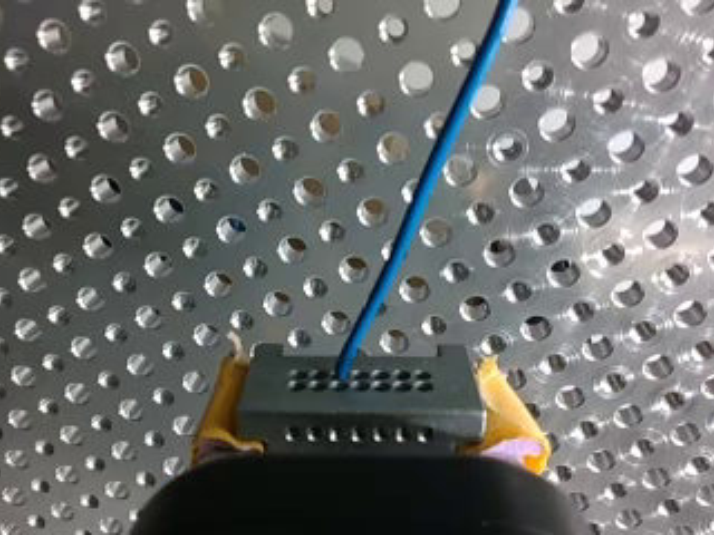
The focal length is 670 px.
> Report the depth value at the connector seen at (362, 409). (Unit: inches) Tell me briefly.
4.7 inches from the camera.
> How far is point (266, 386) from the connector seen at (362, 409) (inches)? Tell me briefly.
Around 0.8 inches, point to point.
> Say which is nearer to the lens: point (451, 43) or point (563, 400). Answer in a sentence.
Point (451, 43) is nearer the lens.
> Tell me the depth offset from point (266, 386) to point (286, 183). (Unit: inches) Tell me briefly.
Estimated 3.0 inches.
> Estimate the distance from the camera to point (282, 197). (Unit: inches) Answer in a sentence.
Its depth is about 8.0 inches.
> distance from camera to point (222, 148) (inches)? Tell me briefly.
Roughly 7.8 inches from the viewpoint.
